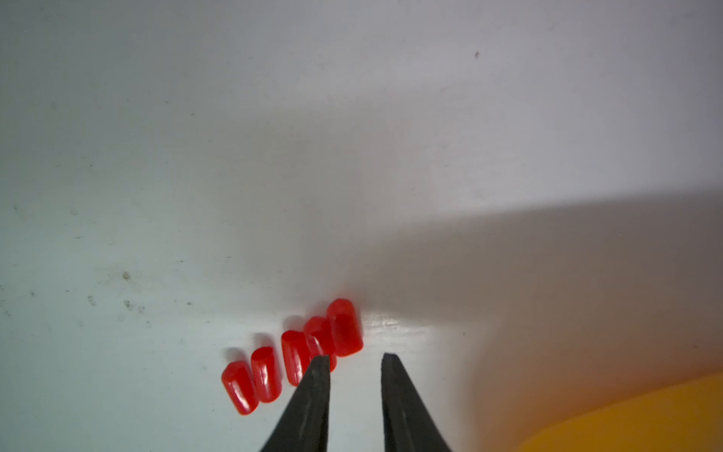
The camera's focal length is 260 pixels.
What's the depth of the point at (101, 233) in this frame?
That's 4.8 inches.

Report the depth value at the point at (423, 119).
Depth: 3.8 inches.

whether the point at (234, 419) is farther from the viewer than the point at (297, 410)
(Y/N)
Y

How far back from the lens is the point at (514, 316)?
It's roughly 4.3 inches from the lens.

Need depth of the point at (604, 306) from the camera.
4.0 inches, roughly.

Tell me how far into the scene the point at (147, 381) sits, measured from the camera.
The depth is 5.5 inches.

